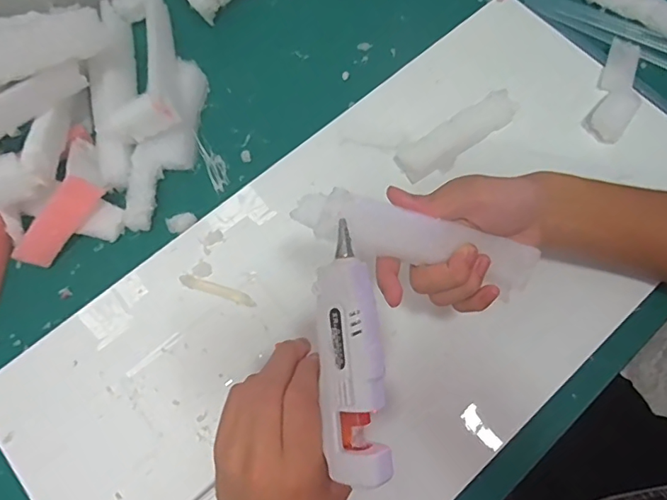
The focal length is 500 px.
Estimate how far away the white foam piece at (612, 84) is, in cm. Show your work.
Edge pixels: (635, 44), (601, 142)
Real size ≈ 9.6 cm
Size in the image = √((635 - 601)² + (142 - 44)²) = 104 px
Distance = focal length × real size / size in the image = 500 × 9.6 / 104 = 46.2 cm
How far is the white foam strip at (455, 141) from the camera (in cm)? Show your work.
Edge pixels: (401, 170), (514, 102)
Real size ≈ 11.8 cm
Size in the image = √((514 - 401)² + (170 - 102)²) = 132 px
Distance = focal length × real size / size in the image = 500 × 11.8 / 132 = 44.7 cm
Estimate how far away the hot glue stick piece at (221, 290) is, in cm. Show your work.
Edge pixels: (179, 277), (255, 303)
Real size ≈ 6.5 cm
Size in the image = √((255 - 179)² + (303 - 277)²) = 80 px
Distance = focal length × real size / size in the image = 500 × 6.5 / 80 = 40.6 cm
